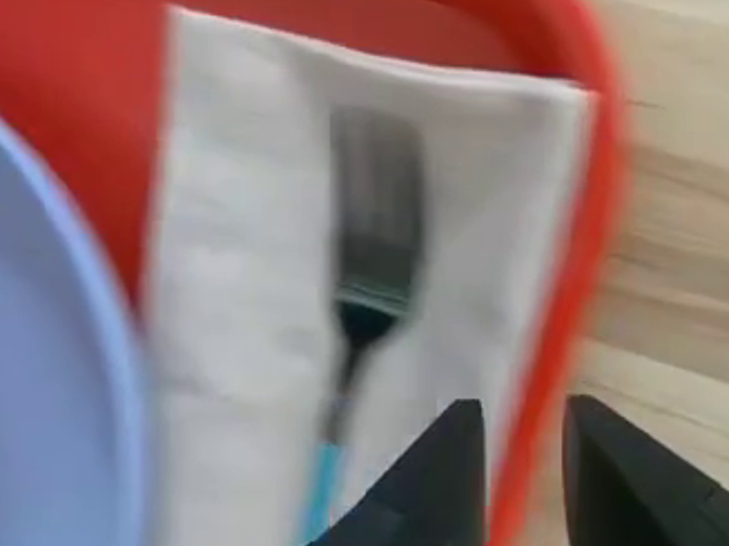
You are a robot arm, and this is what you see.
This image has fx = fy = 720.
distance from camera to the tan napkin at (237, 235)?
Its depth is about 8.7 inches.
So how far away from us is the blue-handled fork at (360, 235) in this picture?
About 8.0 inches.
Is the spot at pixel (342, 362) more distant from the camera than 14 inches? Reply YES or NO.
NO
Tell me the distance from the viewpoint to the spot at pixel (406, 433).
I'd say 7.9 inches.
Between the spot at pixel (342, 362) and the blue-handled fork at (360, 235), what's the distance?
Roughly 1.5 inches.
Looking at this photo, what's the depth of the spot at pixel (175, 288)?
The camera is 8.8 inches from the spot at pixel (175, 288).
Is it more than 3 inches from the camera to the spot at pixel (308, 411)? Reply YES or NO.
YES
